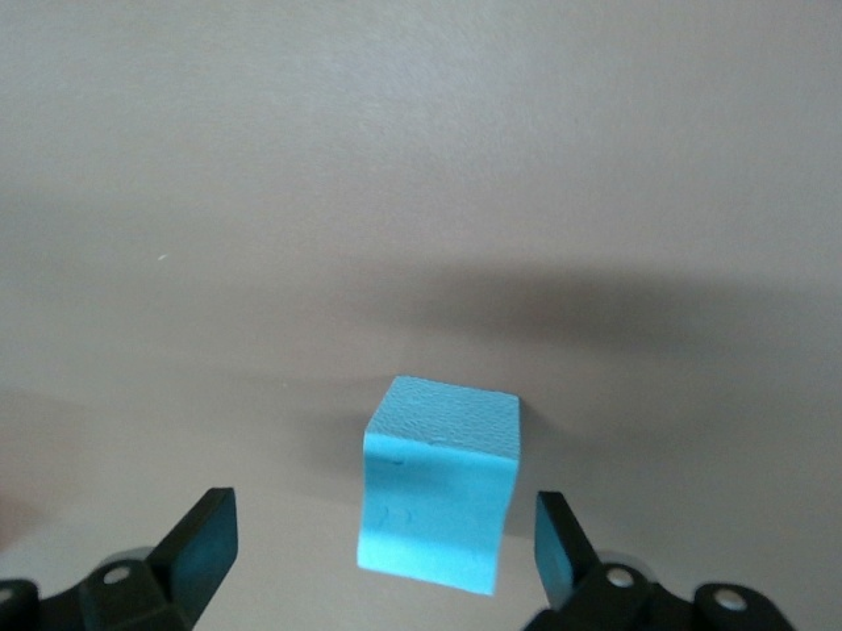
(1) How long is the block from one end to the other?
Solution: Approximately 8 cm.
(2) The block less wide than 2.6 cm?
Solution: No.
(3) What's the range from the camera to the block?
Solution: Approximately 20 cm.
